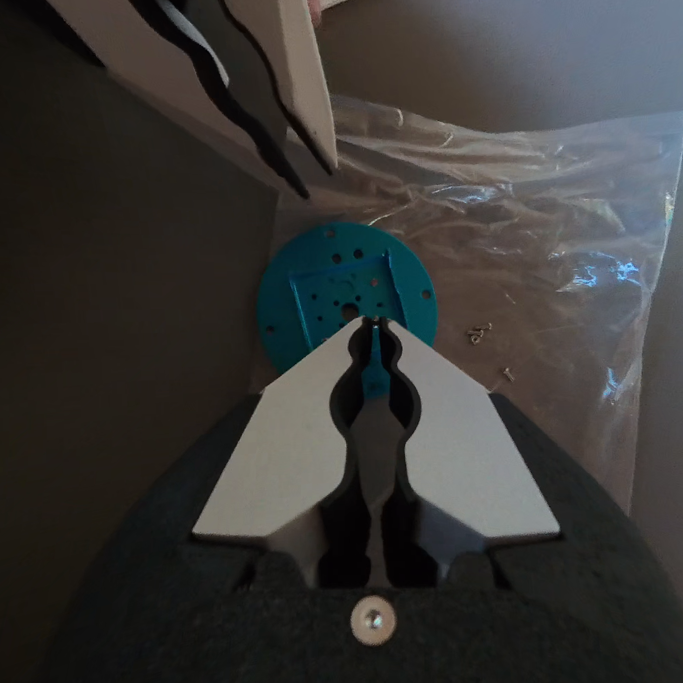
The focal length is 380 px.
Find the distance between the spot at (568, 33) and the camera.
About 18.4 cm.
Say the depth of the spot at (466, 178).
About 17.7 cm.
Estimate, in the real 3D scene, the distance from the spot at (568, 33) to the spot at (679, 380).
About 17.9 cm.
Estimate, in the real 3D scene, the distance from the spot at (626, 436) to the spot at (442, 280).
About 11.0 cm.
